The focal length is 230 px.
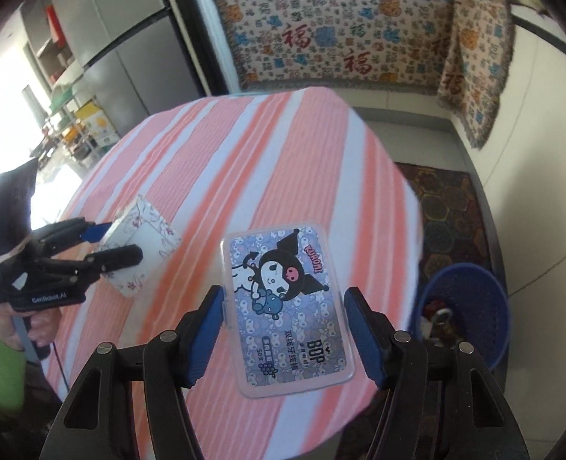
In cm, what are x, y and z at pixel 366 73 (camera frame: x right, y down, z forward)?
(35.9, -67.1, 77.9)

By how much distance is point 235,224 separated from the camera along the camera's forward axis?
0.249 m

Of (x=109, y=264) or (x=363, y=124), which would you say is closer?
(x=109, y=264)

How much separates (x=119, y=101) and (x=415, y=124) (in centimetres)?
173.9

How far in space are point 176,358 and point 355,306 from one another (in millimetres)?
77

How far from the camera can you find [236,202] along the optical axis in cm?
26.6

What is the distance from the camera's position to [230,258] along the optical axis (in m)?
0.119

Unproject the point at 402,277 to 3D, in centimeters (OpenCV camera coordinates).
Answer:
(11.1, 4.4, 19.2)

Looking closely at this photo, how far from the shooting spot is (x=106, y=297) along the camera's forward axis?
0.227m

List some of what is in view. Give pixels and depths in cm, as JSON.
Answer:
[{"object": "blue bin", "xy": [470, 313], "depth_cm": 42.6}, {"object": "striped tablecloth", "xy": [248, 163], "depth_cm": 30.1}, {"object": "cartoon plastic box", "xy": [288, 313], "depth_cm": 10.5}]

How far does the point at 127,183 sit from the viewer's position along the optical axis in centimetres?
34.1

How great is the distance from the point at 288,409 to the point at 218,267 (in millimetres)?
150

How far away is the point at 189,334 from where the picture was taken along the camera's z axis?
75mm

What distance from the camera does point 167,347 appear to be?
6.6cm

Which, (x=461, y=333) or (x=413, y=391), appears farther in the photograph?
(x=461, y=333)

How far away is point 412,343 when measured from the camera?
66 millimetres

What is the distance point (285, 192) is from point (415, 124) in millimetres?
1080

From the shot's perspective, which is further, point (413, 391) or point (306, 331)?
point (306, 331)
